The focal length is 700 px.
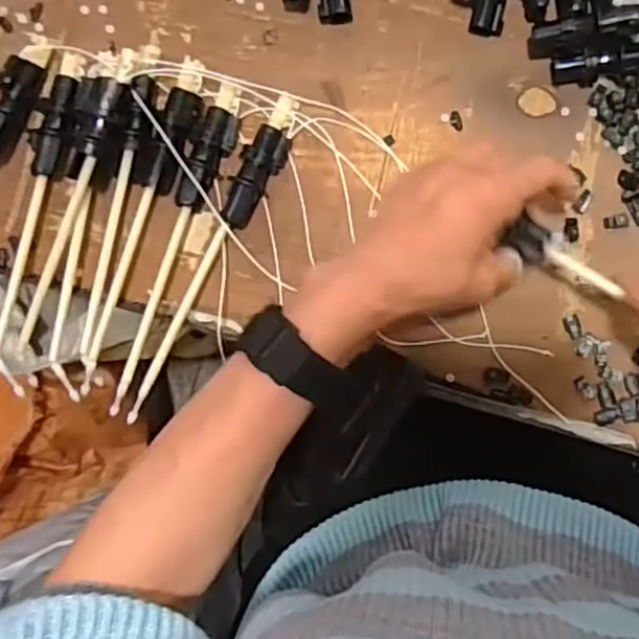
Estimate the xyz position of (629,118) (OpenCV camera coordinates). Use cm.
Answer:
(19.5, -12.7, 40.8)

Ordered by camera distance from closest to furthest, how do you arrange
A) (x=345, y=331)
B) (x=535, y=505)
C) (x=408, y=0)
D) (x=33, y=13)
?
(x=345, y=331) → (x=535, y=505) → (x=408, y=0) → (x=33, y=13)

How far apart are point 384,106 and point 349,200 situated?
6.5 centimetres

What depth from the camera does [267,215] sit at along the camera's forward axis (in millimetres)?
458

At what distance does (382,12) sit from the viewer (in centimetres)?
44.9

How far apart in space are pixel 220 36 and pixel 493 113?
0.189 m

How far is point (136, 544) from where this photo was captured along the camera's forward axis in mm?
328

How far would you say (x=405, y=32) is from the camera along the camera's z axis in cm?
44.6

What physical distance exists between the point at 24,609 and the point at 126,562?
4.3 cm

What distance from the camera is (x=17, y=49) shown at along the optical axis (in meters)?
0.489

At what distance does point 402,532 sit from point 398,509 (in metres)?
0.018

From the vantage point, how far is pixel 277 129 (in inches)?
17.83

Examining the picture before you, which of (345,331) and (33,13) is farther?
(33,13)

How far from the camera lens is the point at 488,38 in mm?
433

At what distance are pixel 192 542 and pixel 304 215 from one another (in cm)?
21.2

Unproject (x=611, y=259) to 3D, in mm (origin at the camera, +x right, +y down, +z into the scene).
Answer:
(183, -38, 410)

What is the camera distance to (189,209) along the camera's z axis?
0.460 metres

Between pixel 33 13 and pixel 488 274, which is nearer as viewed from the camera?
pixel 488 274

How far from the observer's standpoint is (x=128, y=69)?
445 mm

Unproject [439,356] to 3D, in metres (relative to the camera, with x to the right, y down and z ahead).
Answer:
(0.077, 0.022, 0.433)

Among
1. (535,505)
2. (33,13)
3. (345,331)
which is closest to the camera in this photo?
(345,331)

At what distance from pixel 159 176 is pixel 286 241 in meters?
0.091

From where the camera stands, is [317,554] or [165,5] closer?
[317,554]
